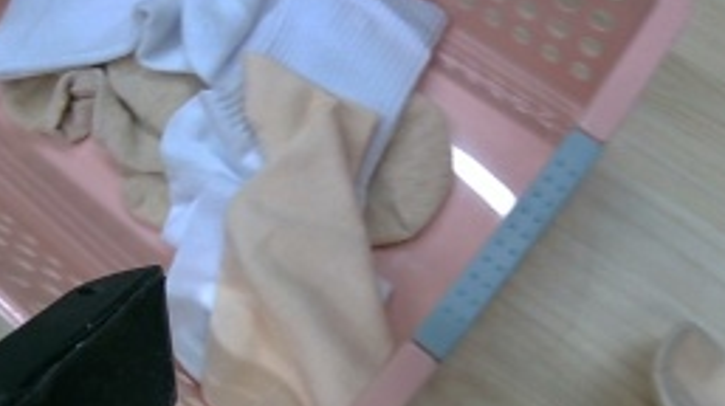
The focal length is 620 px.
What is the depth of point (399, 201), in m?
0.253
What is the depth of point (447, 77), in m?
0.279
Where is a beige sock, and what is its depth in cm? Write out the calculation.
Pixel: (300, 336)
Opposite edges: (227, 251), (372, 270)
Apparent size = √((372 - 227)² + (270 - 251)²) = 146 px
Actual size ≈ 5.4 cm
Depth = focal length · actual size / apparent size = 620 · 5.4 / 146 = 22.9 cm
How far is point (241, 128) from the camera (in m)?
0.238
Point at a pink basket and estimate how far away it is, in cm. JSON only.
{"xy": [568, 9], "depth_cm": 23.0}
